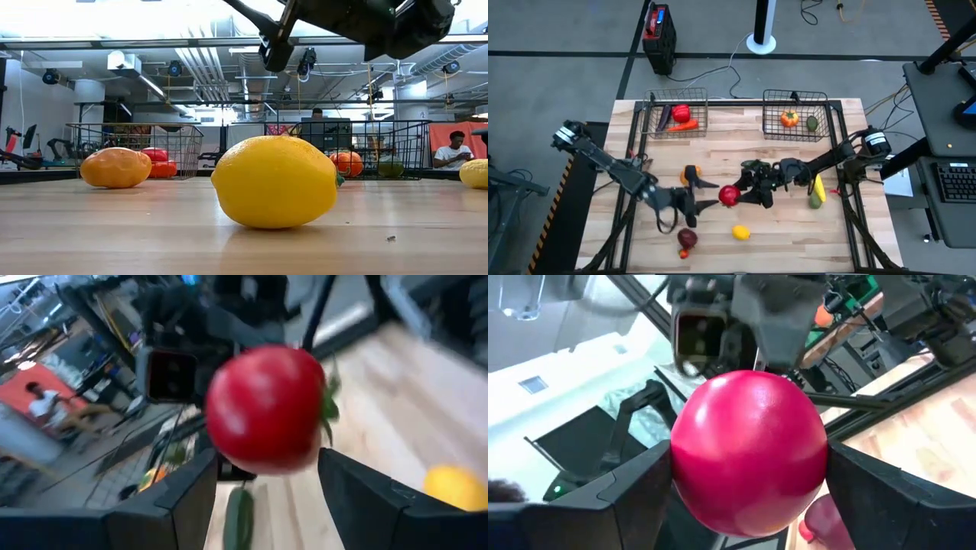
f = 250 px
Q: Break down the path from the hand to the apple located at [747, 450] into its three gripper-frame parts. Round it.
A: left 0 cm, up 1 cm, back 2 cm
